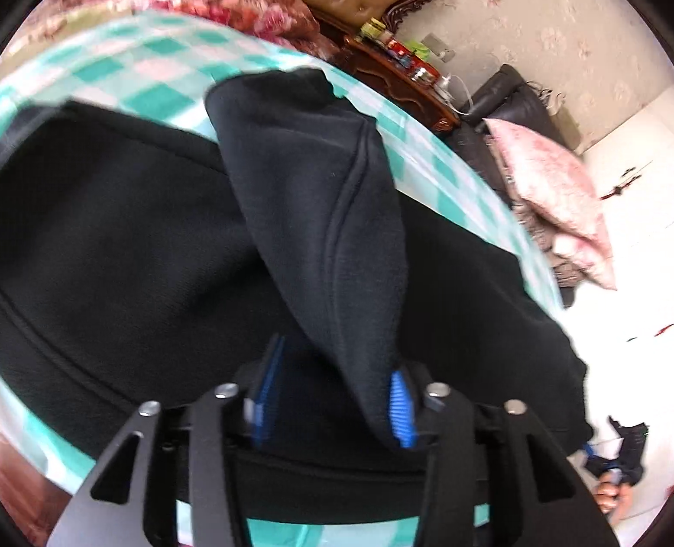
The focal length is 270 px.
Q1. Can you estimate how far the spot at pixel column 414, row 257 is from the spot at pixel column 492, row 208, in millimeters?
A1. That's roughly 366 mm.

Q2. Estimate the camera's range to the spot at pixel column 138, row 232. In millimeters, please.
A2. I'd say 120 mm.

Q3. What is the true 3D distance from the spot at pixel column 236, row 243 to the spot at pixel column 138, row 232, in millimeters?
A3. 61 mm

